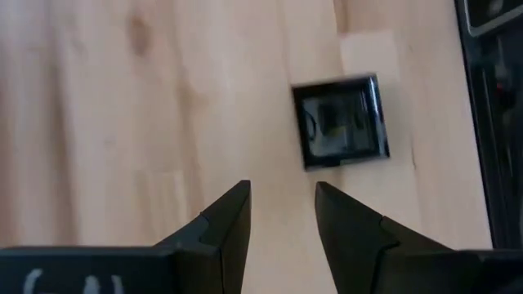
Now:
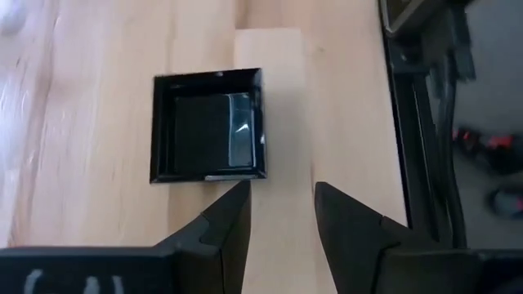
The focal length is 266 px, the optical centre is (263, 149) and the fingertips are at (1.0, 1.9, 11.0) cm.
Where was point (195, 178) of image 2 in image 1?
[333, 162]
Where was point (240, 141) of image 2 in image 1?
[359, 129]
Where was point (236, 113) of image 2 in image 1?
[353, 107]
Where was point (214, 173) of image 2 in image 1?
[345, 157]
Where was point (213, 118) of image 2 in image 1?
[335, 113]
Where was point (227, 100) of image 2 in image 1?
[344, 99]
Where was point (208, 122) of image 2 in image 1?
[332, 117]
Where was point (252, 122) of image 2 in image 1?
[367, 114]
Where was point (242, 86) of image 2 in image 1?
[356, 87]
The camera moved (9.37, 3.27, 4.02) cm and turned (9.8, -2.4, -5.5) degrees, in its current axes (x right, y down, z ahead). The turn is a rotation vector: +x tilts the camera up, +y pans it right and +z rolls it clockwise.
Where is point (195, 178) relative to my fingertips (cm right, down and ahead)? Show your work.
Same point in image 1: (333, 162)
Lens distortion: small
With the camera's turn undone = (333, 162) rotated by (-9.8, 2.4, 5.5) degrees = (343, 216)
Disparity in x = 343 - 195 = 148 px
Pixels from centre = 343 - 263 = 80 px
Depth = (focal length × move right - pixels from centre × move ahead) / disparity = (266 × 9.37 - 80 × 4.02) / 148 = (2492.42 - 321.6) / 148 = 2170.82 / 148 = 14.7 cm
Right of the camera = (x - centre x) × depth / focal length = (195 - 263) × 14.7 / 266 = -3.8 cm
Down from the camera = (y - centre y) × depth / focal length = (178 - 149) × 14.7 / 266 = 1.6 cm
Offset = (right, down, depth) - fingertips = (-3.8, 1.6, 14.7) - (1.0, 1.9, 11.0) = (-4.8, -0.3, 3.7) cm
Would the fingertips close on that exact spot? no
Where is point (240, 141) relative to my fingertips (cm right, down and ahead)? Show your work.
Same point in image 1: (359, 129)
Lens distortion: small
With the camera's turn undone = (359, 129) rotated by (-9.8, 2.4, 5.5) degrees = (372, 185)
Disparity in x = 372 - 240 = 132 px
Pixels from centre = 372 - 263 = 109 px
Depth = (focal length × move right - pixels from centre × move ahead) / disparity = (266 × 9.37 - 109 × 4.02) / 132 = (2492.42 - 438.18) / 132 = 2054.24 / 132 = 15.6 cm
Right of the camera = (x - centre x) × depth / focal length = (240 - 263) × 15.6 / 266 = -1.3 cm
Down from the camera = (y - centre y) × depth / focal length = (141 - 149) × 15.6 / 266 = -0.5 cm
Offset = (right, down, depth) - fingertips = (-1.3, -0.5, 15.6) - (1.0, 1.9, 11.0) = (-2.3, -2.4, 4.6) cm
Would the fingertips close on that exact spot? no
